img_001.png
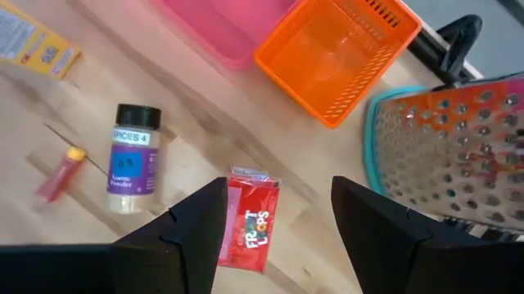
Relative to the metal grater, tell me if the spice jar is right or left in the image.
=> Left
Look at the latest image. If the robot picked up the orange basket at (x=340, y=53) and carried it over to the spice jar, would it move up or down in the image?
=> Down
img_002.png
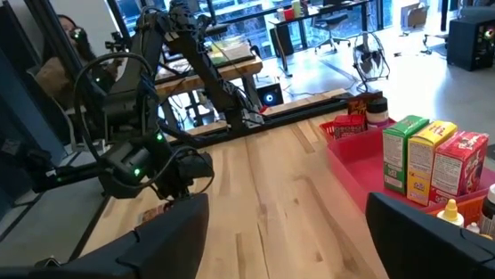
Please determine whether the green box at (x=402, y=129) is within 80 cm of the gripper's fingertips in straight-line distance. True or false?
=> True
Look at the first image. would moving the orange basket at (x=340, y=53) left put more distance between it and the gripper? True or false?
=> False
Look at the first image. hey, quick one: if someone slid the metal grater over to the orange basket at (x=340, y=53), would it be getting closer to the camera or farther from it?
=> Farther
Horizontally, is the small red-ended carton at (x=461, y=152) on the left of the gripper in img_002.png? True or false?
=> False
